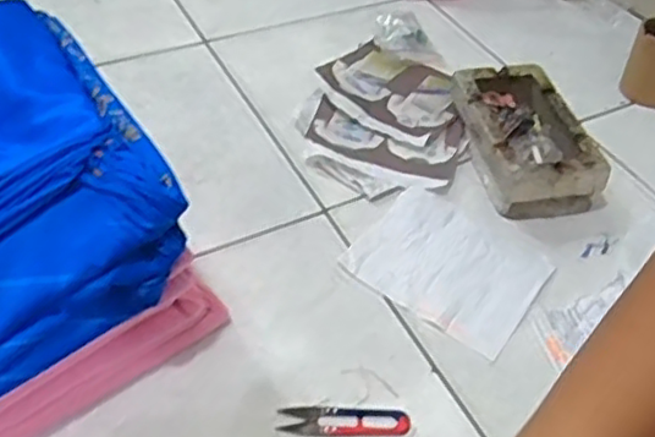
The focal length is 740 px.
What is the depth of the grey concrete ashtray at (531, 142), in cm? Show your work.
Edges: (471, 160), (608, 160)
True size ≈ 17.7 cm
Apparent size = 608 - 471 = 137 px
Distance from the camera = focal length × true size / apparent size = 740 × 17.7 / 137 = 95.6 cm
